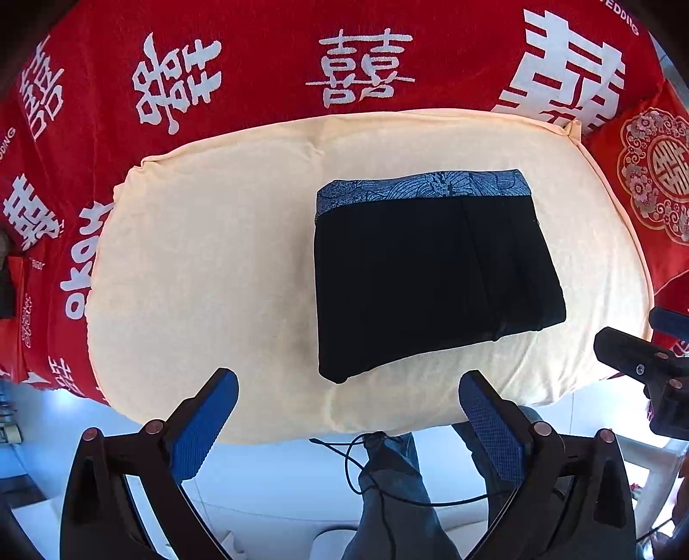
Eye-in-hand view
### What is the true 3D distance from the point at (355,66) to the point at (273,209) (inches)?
11 inches

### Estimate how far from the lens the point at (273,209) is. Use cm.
38 centimetres

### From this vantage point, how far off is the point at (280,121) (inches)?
16 inches

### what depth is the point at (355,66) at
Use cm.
30 centimetres

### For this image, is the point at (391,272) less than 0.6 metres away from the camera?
Yes

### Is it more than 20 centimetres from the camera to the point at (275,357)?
Yes

